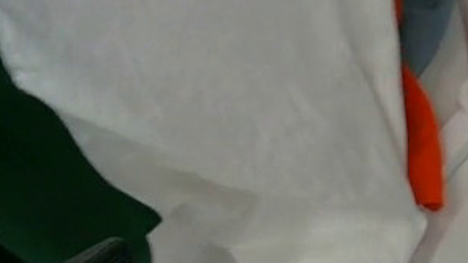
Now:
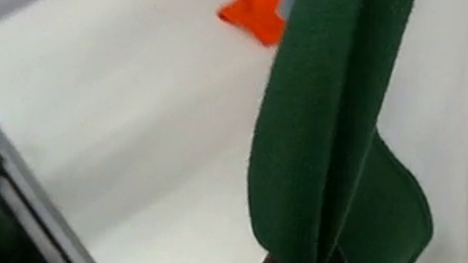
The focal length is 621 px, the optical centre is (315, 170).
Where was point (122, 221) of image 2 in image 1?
out of view
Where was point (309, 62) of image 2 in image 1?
moved
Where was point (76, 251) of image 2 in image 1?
out of view
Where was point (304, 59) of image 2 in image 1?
moved
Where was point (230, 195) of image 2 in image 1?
out of view
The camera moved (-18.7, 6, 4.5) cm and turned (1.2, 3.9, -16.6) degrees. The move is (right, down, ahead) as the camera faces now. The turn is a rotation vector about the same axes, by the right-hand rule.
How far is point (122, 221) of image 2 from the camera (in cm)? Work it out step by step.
Same point in image 1: out of view, so can't triangulate
Depth ≈ 52.9 cm
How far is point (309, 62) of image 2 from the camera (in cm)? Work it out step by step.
Same point in image 1: it moved, so can't triangulate
Depth ≈ 10.5 cm
